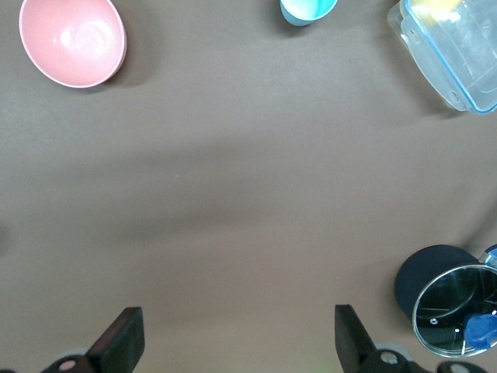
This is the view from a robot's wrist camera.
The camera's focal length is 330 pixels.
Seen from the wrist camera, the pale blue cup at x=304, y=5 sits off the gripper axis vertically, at 11.4 in up.
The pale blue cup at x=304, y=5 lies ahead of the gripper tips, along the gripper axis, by 13.2 in.
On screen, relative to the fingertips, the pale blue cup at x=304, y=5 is higher.
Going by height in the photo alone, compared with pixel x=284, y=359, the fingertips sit higher.
